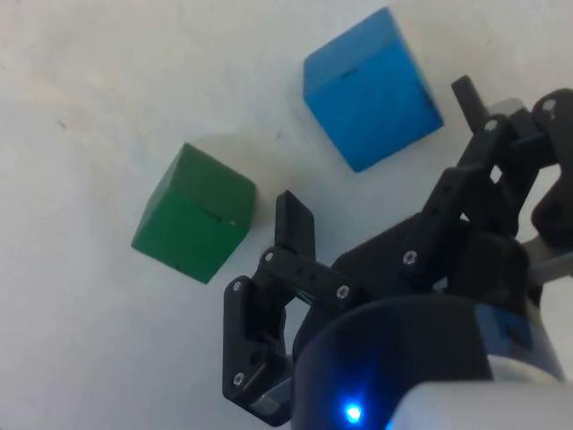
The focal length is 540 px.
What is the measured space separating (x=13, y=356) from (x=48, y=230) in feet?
0.459

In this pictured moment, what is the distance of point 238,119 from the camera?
1.016 feet

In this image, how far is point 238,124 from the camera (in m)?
0.312

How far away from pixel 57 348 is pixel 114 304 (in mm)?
72

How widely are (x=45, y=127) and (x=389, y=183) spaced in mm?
204

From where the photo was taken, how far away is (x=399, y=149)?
0.265 meters

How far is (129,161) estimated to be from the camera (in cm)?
32.7

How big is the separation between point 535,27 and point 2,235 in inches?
13.46

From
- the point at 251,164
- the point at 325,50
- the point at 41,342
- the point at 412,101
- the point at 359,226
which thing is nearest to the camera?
the point at 412,101

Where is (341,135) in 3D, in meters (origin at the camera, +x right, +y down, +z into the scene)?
(0.025, -0.042, 0.260)

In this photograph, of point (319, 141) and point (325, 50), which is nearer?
point (325, 50)

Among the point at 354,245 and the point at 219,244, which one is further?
the point at 354,245

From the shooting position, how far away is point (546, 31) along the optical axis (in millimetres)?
278

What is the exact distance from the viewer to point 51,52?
28.9 cm

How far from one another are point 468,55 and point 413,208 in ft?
0.321

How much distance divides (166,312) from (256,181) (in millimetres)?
134

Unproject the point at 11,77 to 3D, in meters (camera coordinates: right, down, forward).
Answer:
(-0.150, -0.080, 0.297)

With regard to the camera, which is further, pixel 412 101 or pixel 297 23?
pixel 297 23

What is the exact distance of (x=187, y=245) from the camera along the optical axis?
299mm

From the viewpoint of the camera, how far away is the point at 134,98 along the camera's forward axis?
0.304 metres

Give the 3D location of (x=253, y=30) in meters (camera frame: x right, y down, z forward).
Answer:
(-0.018, -0.099, 0.280)

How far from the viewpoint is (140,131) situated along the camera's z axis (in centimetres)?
31.5

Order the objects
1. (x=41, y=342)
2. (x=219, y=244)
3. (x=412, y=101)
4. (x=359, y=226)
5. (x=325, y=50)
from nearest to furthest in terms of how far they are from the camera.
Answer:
(x=412, y=101) < (x=325, y=50) < (x=219, y=244) < (x=359, y=226) < (x=41, y=342)
